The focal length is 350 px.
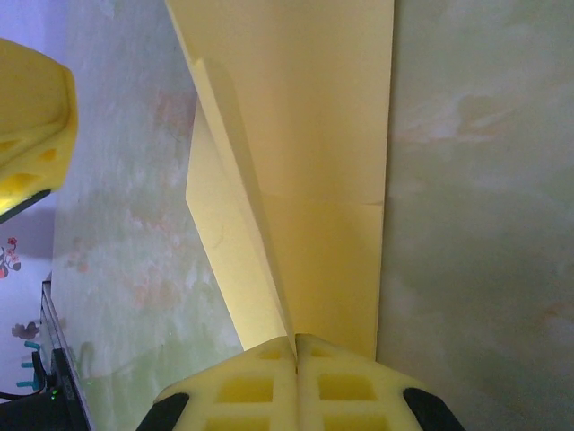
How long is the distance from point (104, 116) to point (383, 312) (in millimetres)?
308

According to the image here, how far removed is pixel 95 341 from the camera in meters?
0.31

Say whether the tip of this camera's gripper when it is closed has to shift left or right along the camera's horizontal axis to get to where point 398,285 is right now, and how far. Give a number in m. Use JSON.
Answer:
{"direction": "right", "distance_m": 0.024}

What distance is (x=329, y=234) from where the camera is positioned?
0.310 feet

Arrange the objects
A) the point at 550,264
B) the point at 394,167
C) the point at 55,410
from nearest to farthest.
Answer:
the point at 550,264
the point at 394,167
the point at 55,410

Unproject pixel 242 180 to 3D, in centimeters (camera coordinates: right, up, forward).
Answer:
(-1.7, 1.3, 12.8)

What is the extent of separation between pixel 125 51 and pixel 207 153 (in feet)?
0.55

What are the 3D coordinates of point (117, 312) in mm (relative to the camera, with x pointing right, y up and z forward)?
(-128, -71, 257)

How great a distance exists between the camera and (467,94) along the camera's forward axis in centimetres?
7.0

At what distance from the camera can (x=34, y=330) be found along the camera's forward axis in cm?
62.1

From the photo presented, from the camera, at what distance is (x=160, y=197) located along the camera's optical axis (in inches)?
7.71

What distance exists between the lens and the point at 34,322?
2.030 feet

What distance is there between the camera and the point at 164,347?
18.6 cm

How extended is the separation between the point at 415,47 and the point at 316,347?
7.3cm

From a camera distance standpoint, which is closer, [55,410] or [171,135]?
[171,135]

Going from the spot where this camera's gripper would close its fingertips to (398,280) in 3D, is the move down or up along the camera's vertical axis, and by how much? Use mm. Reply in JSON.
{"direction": "up", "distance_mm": 21}

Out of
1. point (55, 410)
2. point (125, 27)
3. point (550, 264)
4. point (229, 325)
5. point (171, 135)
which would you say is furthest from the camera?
point (55, 410)

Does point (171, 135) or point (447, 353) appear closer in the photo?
point (447, 353)

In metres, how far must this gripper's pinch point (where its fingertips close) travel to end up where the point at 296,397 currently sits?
0.03

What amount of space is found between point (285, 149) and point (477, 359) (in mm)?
74

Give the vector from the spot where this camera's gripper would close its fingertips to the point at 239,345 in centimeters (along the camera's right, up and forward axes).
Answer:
(-2.1, -1.2, 3.9)

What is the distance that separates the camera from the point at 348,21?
0.294 feet

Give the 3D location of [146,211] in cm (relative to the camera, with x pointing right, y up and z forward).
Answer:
(-8.8, 0.3, 21.4)

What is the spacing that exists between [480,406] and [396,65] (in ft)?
0.25

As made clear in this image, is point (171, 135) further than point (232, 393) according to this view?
Yes

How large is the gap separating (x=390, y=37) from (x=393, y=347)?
7.4cm

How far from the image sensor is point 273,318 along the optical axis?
0.11 m
